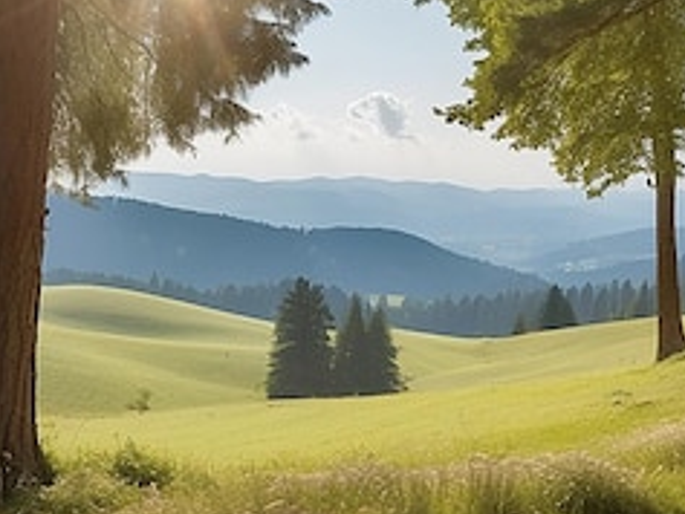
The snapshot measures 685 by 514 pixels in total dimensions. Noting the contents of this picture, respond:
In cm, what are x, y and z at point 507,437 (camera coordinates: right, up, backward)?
(314, -340, -2030)

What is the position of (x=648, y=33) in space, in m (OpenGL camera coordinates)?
(6.00, 4.38, -20.51)

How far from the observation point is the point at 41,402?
75.6 metres

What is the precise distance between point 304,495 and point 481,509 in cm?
148

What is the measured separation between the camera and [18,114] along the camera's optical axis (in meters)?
11.8

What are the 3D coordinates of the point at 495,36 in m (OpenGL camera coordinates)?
(3.52, 5.05, -24.31)

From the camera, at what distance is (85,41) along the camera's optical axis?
15.7m

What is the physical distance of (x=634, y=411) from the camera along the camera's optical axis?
66.7 feet

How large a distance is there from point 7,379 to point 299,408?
32.7m

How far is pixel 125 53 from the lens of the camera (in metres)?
15.9

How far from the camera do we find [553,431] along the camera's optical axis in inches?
785

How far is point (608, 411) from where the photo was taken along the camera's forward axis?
69.7ft

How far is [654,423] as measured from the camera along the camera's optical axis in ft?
60.2

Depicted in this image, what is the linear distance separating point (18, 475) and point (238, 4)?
6.53 meters

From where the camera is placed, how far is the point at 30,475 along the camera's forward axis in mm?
11718
